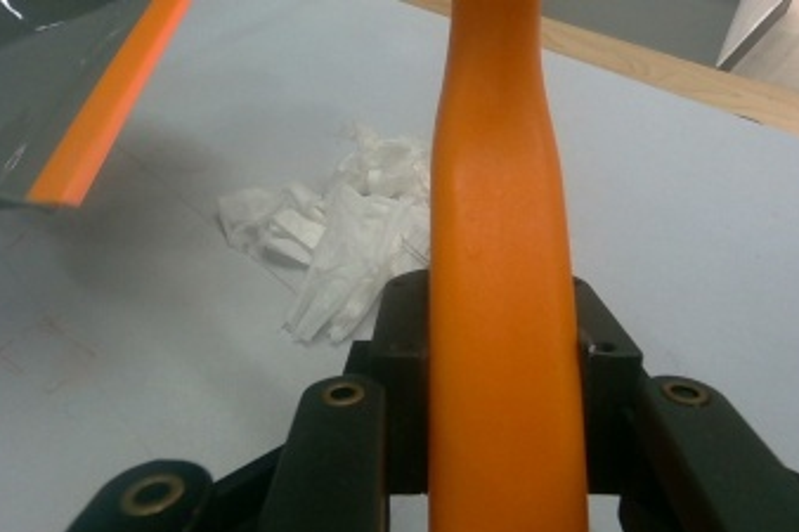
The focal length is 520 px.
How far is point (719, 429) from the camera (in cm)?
6.4
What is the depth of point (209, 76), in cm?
40.4
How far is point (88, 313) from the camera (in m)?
0.25
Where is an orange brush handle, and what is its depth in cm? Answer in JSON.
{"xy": [509, 469], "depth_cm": 7.1}
